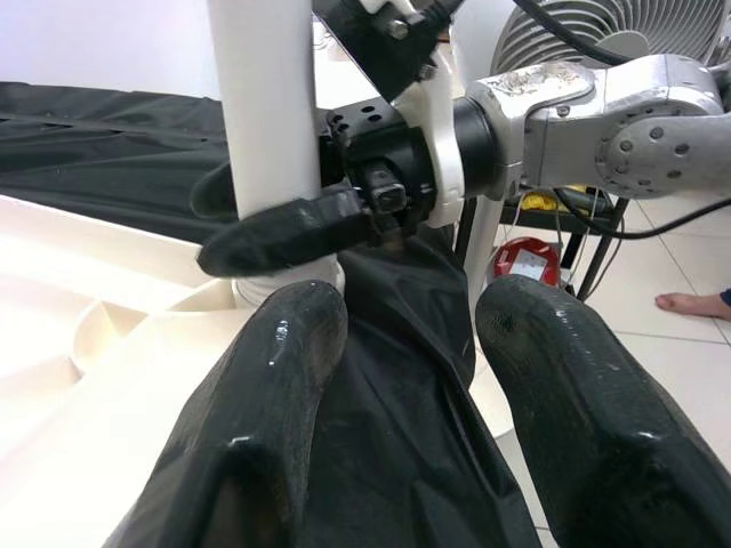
Depth of point <699, 146> from the viewer? (Unit: mm) Number only.
196
Which of these two is further from the camera: point <417, 395>, point <254, 50>?
point <417, 395>
Which of point <387, 48> or point <219, 176> is the shorter distance from the camera?
point <387, 48>
How far apart, point to point, are point <699, 146> and point <254, 50>? (Unit: mm) Number only.
190
Compute the norm of the vector from point <219, 176> to point <387, 48>. (Unit: mm) Number only.
107
400 millimetres — is point <351, 183> closer than that to the camera? True or false?
true
In this picture, how far from the camera is point <122, 182>? (Unit: mm) Number only.
358
